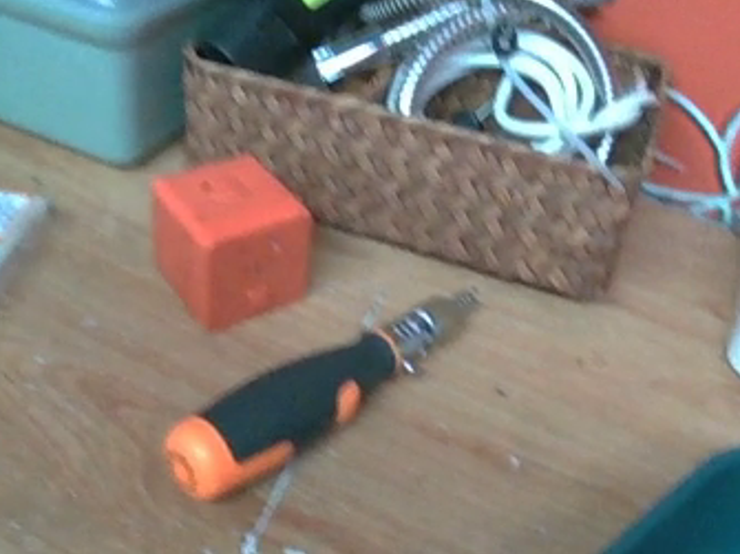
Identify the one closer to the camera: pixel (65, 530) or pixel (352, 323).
Pixel (65, 530).

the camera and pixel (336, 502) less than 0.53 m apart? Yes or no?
Yes.

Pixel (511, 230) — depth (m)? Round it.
Approximately 0.46 m.

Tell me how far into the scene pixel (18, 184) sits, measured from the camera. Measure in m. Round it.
Approximately 0.51 m.

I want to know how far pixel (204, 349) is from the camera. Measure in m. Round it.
Approximately 0.42 m.

